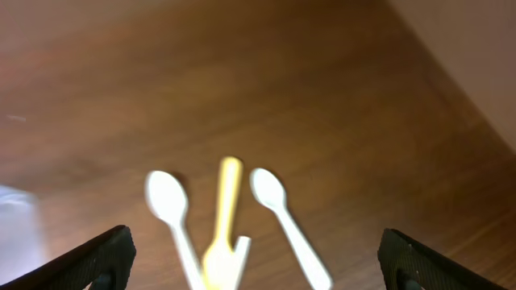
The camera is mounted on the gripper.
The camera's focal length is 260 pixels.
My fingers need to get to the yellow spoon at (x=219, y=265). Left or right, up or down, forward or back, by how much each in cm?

Left by 4.3 cm, then down by 18.4 cm, then forward by 14.6 cm.

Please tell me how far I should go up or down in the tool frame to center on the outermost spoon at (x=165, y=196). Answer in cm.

Down by 12.1 cm.

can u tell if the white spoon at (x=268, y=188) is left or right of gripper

Right.

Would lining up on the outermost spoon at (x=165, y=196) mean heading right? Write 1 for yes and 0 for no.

0

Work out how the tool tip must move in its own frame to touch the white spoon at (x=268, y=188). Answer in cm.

Right by 1.5 cm, then down by 12.1 cm, then forward by 21.0 cm.

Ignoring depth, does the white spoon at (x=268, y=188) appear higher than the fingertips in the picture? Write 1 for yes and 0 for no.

1.

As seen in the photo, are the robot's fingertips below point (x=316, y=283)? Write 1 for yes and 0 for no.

0.

